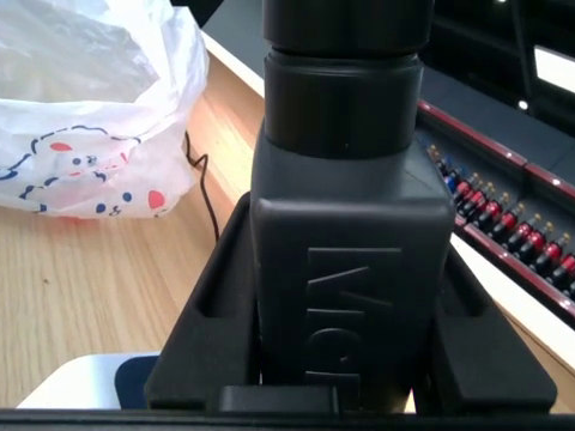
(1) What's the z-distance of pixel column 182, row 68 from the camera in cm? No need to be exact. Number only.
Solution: 25
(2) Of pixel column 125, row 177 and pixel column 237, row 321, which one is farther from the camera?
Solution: pixel column 125, row 177
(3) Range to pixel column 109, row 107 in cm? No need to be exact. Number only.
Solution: 23
